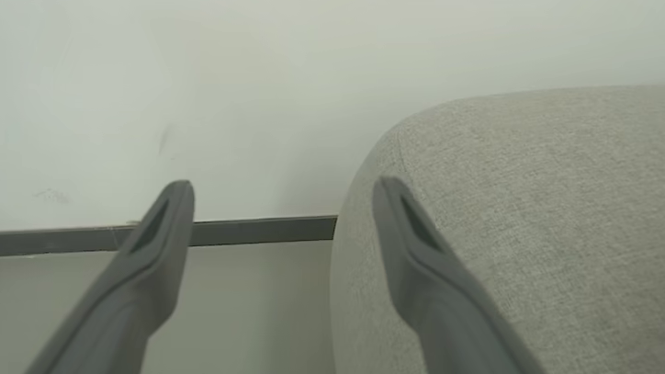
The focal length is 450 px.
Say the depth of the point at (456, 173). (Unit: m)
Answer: 0.260
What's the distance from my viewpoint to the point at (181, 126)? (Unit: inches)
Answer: 21.4
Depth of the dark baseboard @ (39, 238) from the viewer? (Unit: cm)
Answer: 61.4
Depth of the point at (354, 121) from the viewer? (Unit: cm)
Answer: 57.5
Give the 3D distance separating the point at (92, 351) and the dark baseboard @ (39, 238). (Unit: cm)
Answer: 68.1
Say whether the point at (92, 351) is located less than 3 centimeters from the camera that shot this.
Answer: No.
